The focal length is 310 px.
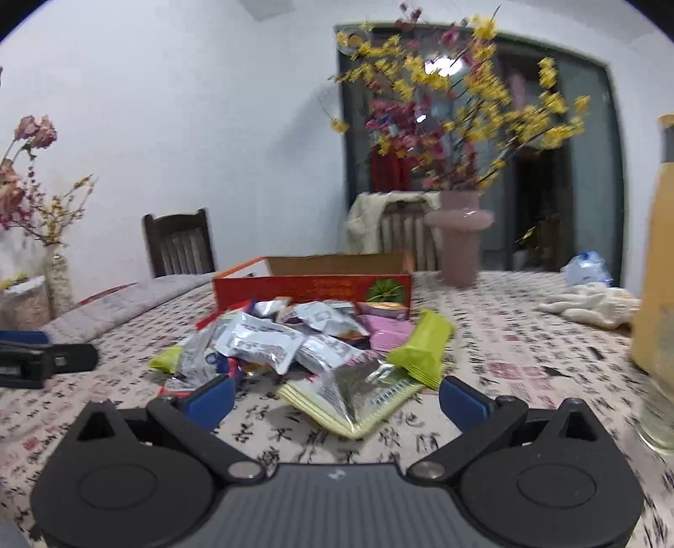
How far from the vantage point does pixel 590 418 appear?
6.2cm

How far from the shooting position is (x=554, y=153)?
2710 millimetres

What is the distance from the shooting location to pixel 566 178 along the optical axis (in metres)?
1.677

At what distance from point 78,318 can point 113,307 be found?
9.0 centimetres

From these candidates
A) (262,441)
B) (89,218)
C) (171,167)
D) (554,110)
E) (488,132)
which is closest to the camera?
(262,441)

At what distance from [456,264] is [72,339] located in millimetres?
719

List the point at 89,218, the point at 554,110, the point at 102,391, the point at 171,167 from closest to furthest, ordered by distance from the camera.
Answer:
1. the point at 102,391
2. the point at 554,110
3. the point at 89,218
4. the point at 171,167

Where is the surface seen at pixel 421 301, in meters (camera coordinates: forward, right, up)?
(0.518, 0.139, 0.005)

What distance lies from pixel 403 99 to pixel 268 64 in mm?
1867

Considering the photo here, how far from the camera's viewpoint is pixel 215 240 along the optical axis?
4.653 ft

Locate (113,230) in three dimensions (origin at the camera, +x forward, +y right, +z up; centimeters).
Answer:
(79.6, -72.1, 23.7)

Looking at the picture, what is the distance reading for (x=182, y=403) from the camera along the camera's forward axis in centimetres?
9.1

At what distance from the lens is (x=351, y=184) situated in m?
1.886

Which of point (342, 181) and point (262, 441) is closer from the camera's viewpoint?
point (262, 441)

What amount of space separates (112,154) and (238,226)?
0.938m

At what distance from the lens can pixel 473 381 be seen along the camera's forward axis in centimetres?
27.2

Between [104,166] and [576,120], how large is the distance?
4.035ft

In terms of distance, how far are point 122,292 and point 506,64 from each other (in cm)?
296.3

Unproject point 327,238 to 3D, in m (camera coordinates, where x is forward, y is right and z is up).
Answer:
(1.965, -0.070, 0.416)

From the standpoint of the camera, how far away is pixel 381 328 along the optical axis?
34.7 cm

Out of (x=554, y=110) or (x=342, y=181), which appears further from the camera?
(x=342, y=181)

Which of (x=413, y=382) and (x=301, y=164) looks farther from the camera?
(x=301, y=164)

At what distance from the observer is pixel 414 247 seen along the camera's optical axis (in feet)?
4.475
